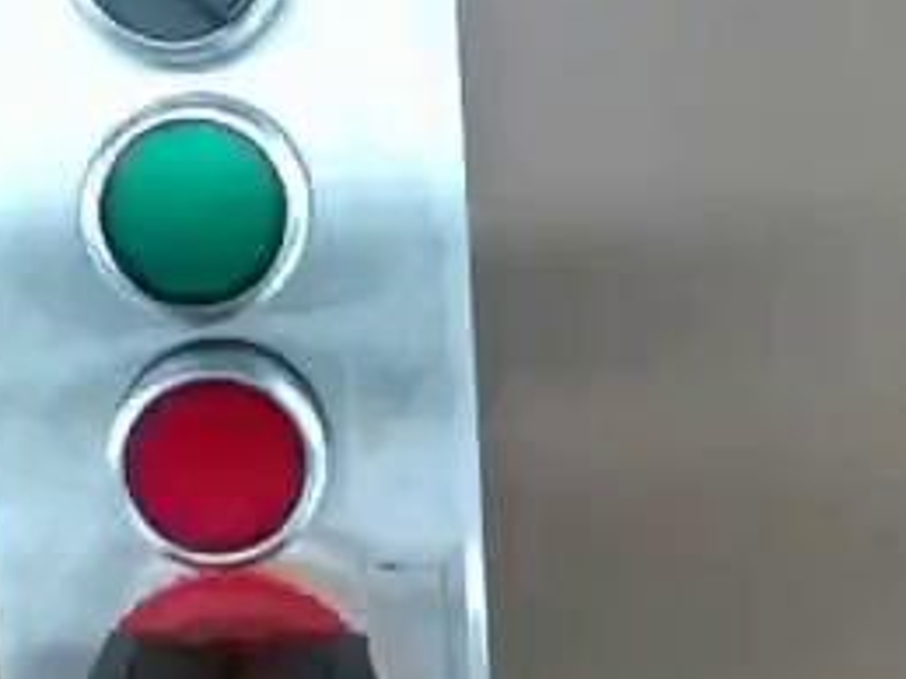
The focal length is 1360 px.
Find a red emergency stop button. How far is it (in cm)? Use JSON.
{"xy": [236, 610], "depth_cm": 16.5}
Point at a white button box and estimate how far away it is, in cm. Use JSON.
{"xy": [8, 134], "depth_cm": 17.8}
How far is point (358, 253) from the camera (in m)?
0.181
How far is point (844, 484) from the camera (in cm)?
25.6
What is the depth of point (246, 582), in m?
0.174
